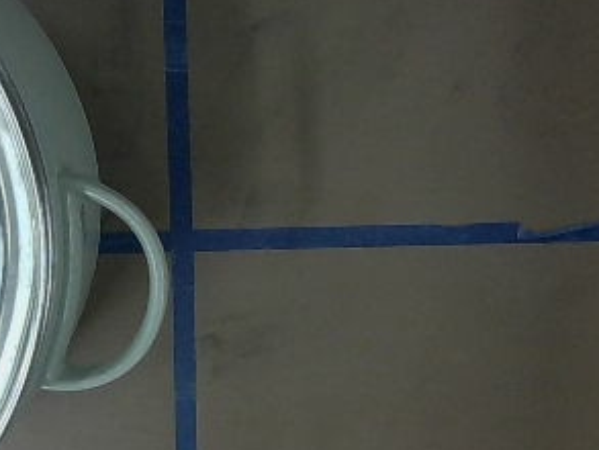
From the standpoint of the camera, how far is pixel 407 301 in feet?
1.454

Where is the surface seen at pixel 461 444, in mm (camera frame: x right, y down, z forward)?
(76, 104, 456)

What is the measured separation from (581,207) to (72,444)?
260 mm

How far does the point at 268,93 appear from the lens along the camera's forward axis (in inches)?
16.60

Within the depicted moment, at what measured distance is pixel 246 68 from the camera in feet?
1.374

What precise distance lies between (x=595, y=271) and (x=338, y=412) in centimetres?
13.5

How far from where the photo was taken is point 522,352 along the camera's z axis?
453mm

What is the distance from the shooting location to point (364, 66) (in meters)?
0.424

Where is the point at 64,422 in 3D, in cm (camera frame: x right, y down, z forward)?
(-11.0, 9.3, 43.4)

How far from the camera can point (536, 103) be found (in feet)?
1.428

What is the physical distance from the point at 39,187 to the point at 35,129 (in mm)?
18

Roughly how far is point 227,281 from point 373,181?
8.0cm

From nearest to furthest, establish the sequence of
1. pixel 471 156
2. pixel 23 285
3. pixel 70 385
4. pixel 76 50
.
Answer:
1. pixel 23 285
2. pixel 70 385
3. pixel 76 50
4. pixel 471 156

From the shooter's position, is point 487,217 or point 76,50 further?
point 487,217

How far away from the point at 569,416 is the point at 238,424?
0.156 m

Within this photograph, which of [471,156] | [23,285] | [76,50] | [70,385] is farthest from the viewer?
[471,156]

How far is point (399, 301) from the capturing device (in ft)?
1.452

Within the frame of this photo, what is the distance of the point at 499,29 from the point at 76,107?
19.0cm

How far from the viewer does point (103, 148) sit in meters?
0.417

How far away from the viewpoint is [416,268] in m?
0.441

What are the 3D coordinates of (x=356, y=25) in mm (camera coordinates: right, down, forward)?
(25, -88, 421)

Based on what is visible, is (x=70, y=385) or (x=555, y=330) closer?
(x=70, y=385)
